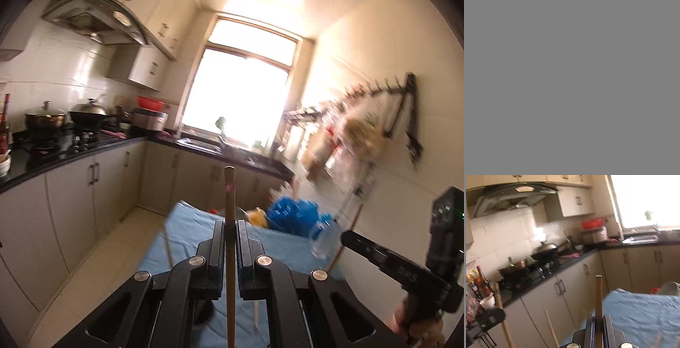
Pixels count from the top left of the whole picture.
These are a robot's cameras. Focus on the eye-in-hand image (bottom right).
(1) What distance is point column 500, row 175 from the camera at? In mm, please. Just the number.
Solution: 1013
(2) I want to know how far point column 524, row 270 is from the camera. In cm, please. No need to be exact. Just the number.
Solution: 126
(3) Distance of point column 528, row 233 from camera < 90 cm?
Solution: no
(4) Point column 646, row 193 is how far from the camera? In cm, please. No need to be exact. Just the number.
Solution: 172
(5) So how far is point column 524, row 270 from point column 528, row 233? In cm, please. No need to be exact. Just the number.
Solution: 62
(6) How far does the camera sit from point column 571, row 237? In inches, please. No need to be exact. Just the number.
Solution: 81
